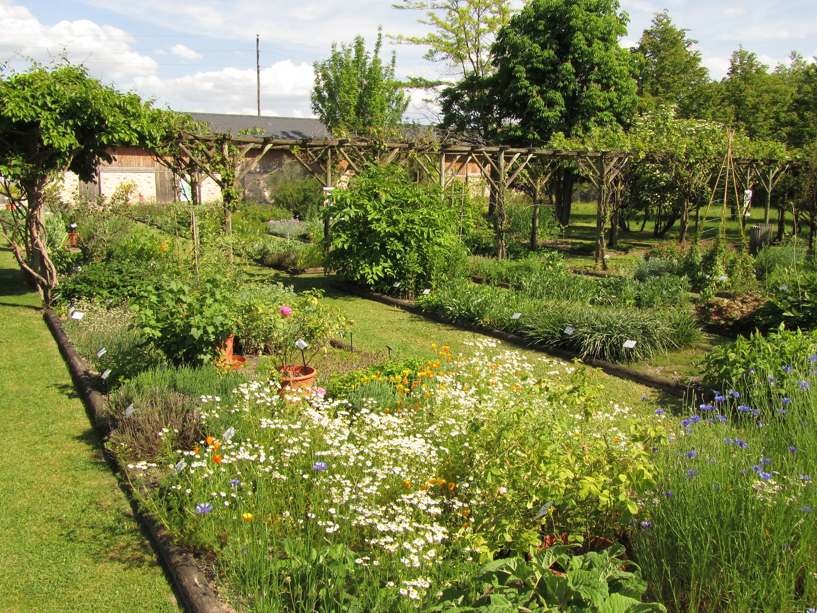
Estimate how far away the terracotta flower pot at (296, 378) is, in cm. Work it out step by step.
Edges: (278, 372), (316, 371)
Physical size: about 34.4 cm
Size in pixels = sqrt((316 - 278)^2 + (372 - 371)^2) = 38 px
Focal length: about 600 px
Distance from the camera = focal length * physical size / size in pixels = 600 * 34.4 / 38 = 543.2 cm
